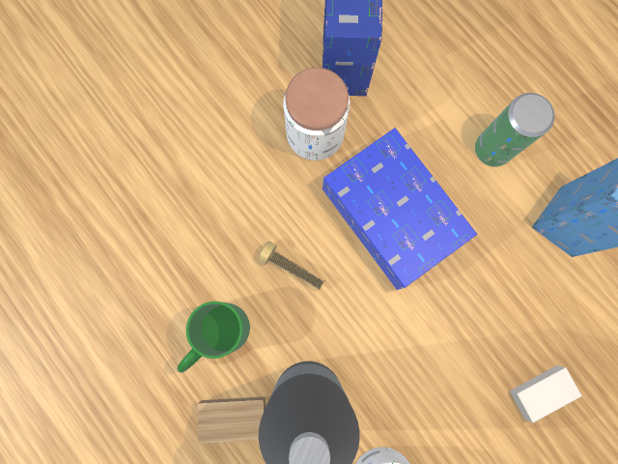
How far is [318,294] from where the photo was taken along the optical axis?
0.724 metres

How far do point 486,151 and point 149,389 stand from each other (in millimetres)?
535

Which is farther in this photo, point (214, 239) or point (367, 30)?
point (214, 239)

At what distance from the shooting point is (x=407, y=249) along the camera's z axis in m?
0.669

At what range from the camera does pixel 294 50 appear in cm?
77.6

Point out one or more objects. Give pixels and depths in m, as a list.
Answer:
- bolt [287,265]: 0.709 m
- jar [316,113]: 0.625 m

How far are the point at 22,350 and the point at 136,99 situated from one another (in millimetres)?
367

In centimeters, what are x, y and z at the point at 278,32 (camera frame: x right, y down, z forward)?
(-4.3, -28.4, 78.0)

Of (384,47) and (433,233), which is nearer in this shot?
(433,233)

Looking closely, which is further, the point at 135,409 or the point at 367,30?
the point at 135,409

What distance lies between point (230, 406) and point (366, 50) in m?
0.457

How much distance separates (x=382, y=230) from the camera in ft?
2.205

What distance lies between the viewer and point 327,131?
0.641 metres

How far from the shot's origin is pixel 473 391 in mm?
706

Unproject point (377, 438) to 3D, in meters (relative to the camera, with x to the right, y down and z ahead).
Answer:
(0.087, 0.262, 0.697)

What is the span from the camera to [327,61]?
664mm

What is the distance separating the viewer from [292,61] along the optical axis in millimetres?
773

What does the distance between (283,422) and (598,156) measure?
58.2 centimetres
